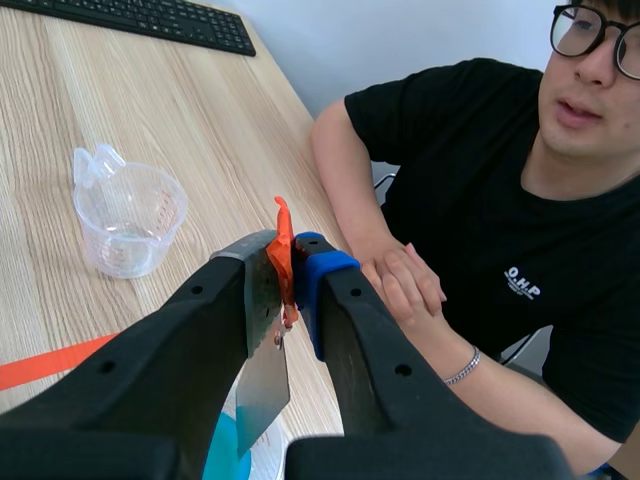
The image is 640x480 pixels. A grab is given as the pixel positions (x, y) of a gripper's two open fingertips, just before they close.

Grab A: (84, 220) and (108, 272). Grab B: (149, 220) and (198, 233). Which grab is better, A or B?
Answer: B

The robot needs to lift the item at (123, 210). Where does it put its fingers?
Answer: [[140, 233], [178, 268]]

